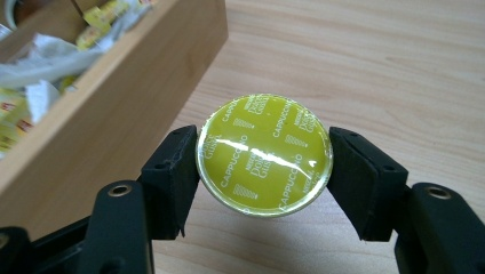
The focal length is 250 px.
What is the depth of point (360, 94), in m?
0.203
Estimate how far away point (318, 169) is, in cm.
8.0
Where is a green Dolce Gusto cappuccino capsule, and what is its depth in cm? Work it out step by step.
Location: (264, 156)
Edge pixels: (197, 155), (332, 155)
Span in pixels = 332 - 197 = 135 px
Real span ≈ 4.5 cm
Distance from the camera = focal length * real span / span in pixels = 250 * 4.5 / 135 = 8.3 cm
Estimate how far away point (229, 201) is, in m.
0.077
